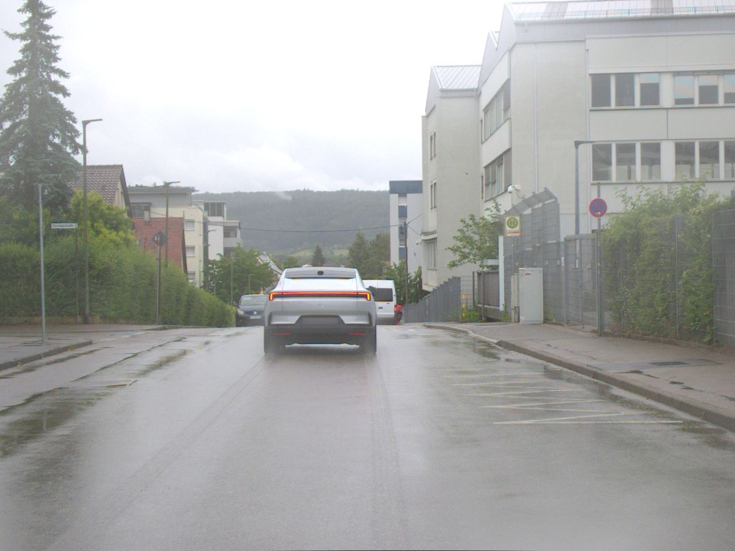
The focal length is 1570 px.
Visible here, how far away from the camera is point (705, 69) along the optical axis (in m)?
71.4

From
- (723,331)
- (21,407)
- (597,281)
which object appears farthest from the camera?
(597,281)

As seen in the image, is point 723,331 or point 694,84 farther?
point 694,84

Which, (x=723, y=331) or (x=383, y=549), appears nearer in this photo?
(x=383, y=549)

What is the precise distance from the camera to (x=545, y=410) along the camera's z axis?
53.3 feet

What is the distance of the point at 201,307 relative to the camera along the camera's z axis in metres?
80.0

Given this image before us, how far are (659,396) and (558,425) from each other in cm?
306

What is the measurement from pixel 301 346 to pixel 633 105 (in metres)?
53.6

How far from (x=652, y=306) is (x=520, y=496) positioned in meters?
19.5

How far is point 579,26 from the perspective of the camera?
238ft

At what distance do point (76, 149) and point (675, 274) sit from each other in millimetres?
27746

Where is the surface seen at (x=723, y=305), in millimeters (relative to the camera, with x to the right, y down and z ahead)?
(5381, 450, 23712)

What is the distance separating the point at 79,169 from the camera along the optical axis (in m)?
49.5

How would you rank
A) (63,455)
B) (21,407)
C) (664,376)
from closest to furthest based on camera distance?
1. (63,455)
2. (21,407)
3. (664,376)

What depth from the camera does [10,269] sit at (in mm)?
45880

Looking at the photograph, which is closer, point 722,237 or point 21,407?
point 21,407

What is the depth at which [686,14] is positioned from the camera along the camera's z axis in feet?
235

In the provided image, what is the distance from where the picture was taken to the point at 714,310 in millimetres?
24210

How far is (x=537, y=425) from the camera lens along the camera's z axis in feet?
47.8

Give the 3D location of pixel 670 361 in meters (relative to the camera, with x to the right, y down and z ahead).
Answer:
(4.40, 1.24, 22.77)

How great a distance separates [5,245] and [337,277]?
21.5 meters

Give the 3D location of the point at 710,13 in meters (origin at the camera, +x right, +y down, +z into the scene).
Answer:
(15.67, -11.89, 71.62)

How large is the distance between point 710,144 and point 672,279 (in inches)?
1783
